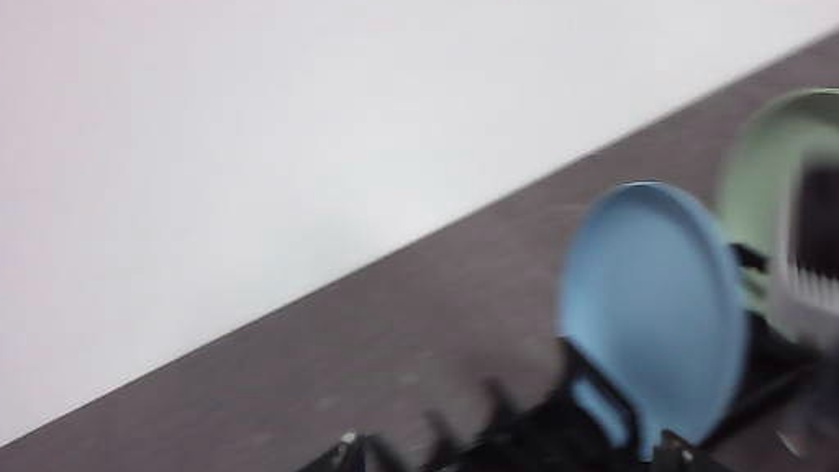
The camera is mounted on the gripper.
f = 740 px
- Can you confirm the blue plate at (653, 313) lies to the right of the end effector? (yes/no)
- Yes.
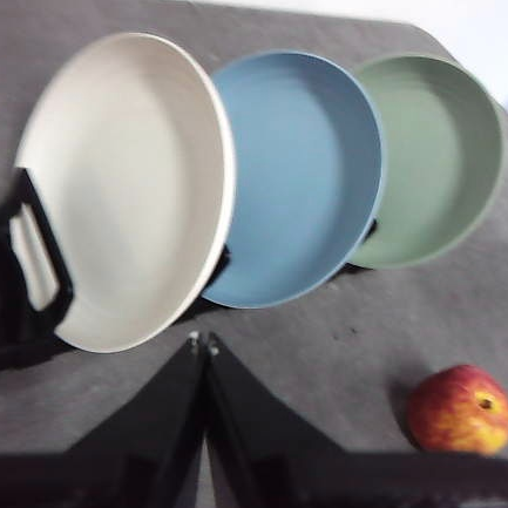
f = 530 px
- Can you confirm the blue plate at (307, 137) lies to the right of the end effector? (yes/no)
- Yes.
